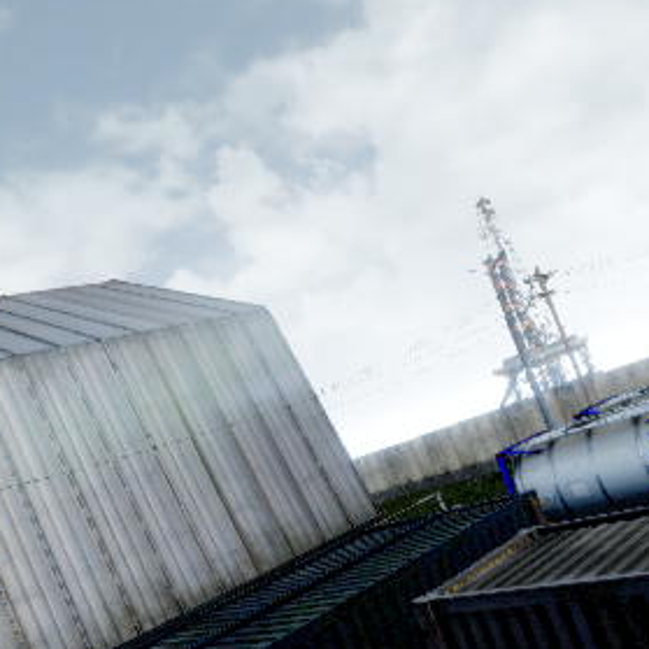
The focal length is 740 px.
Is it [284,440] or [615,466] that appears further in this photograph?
[284,440]

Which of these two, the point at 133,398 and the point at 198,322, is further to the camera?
the point at 198,322

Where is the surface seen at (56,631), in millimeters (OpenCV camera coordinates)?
(-7245, 8520, 20554)

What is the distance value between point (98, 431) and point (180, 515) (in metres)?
3.75

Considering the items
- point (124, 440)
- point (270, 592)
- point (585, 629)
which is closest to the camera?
point (585, 629)

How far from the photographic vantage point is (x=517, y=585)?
8.44 metres

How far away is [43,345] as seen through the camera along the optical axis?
25978 millimetres

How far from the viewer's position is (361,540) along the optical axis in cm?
1685

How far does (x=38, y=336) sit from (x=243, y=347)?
7.29m

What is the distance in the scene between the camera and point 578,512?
22.2 m

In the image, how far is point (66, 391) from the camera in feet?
81.2

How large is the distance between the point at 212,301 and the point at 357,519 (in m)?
11.9

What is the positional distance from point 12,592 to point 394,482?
113ft

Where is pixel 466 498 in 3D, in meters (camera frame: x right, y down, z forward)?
(7.56, 9.41, 38.31)

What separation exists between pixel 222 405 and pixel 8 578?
917 centimetres

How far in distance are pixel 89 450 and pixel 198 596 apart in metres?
5.75

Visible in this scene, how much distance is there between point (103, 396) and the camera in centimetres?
2531

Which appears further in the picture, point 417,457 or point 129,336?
point 417,457

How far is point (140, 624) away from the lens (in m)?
21.7

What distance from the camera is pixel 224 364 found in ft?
93.7

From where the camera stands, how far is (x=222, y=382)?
28016 mm

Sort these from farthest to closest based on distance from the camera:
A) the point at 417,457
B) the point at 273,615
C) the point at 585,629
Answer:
the point at 417,457
the point at 273,615
the point at 585,629

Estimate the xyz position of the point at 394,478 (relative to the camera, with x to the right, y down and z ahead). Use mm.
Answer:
(5051, 11154, 51862)
